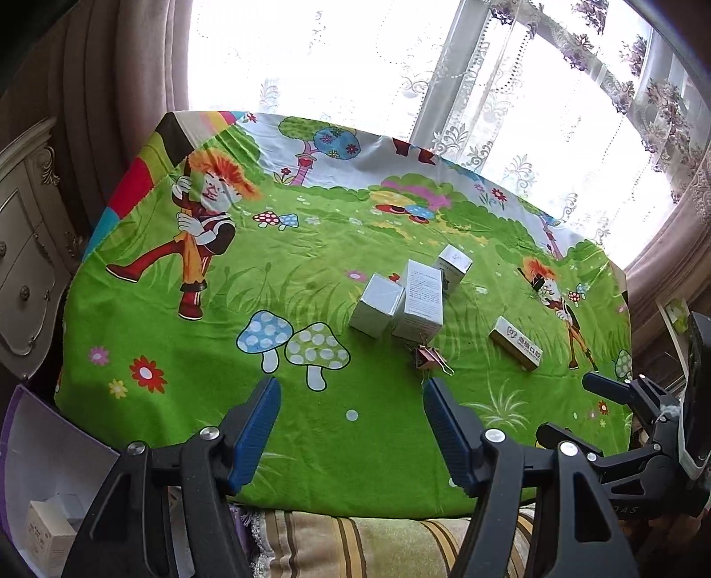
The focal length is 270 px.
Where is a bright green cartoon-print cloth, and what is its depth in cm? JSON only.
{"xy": [169, 338], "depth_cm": 21.0}
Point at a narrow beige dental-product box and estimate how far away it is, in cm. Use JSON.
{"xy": [518, 342], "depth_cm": 29.2}
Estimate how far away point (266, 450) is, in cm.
18.2
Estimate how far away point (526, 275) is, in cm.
43.2
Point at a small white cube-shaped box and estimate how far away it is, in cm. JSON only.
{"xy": [453, 264], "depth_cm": 30.9}
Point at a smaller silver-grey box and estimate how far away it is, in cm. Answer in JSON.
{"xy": [377, 303], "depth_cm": 24.3}
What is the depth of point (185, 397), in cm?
18.7
